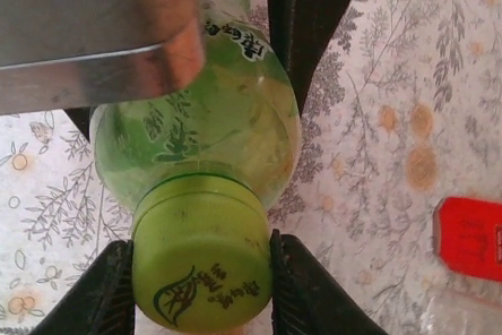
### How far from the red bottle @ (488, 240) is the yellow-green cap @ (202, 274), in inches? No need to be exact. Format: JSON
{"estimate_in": 13}

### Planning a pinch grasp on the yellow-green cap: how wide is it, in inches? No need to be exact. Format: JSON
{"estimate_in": 1}

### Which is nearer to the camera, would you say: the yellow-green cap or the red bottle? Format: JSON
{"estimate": "yellow-green cap"}

